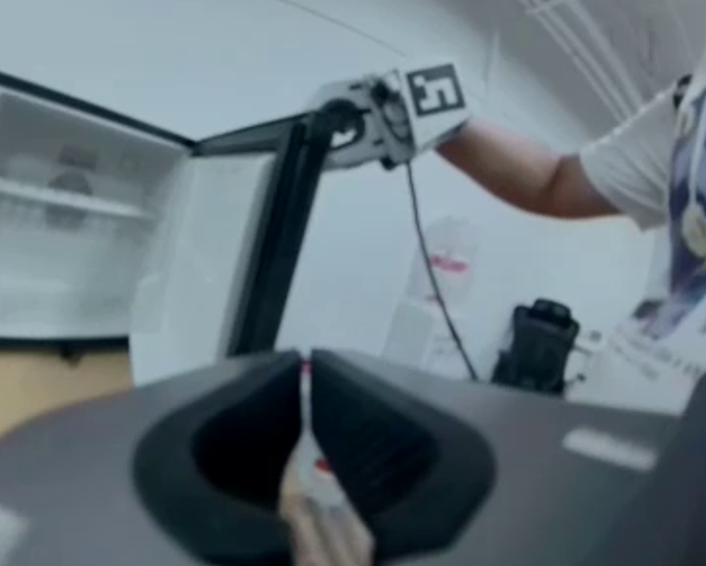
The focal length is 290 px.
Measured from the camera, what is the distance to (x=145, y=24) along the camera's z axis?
2.370ft

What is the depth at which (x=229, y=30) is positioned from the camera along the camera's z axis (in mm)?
885

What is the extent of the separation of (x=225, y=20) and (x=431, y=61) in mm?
1263

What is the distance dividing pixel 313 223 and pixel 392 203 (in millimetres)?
443

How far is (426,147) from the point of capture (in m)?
0.29

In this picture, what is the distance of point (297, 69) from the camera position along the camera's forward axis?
1.07 m

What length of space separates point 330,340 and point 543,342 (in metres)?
1.55

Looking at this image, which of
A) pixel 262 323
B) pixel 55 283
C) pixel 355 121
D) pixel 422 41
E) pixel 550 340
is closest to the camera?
pixel 262 323

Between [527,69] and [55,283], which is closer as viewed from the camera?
[55,283]

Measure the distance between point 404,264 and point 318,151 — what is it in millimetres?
1454

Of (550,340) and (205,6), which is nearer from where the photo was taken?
(205,6)

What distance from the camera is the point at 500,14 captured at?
4.816 feet

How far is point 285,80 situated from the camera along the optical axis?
1070 mm

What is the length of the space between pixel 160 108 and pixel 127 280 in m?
0.80

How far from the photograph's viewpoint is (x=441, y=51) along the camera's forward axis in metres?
1.36

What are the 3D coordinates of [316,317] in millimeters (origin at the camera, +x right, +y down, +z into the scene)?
(-176, 173, 1493)

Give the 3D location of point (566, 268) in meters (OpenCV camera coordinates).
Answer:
(1.895, -0.041, 2.434)

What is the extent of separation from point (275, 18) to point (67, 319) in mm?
1411

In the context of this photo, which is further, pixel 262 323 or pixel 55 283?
pixel 55 283

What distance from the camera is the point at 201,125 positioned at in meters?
0.99

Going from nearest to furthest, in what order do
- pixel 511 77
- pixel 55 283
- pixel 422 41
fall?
pixel 55 283 < pixel 422 41 < pixel 511 77

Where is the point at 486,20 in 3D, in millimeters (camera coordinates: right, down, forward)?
(999, -1670, 1431)

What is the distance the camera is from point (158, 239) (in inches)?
21.15
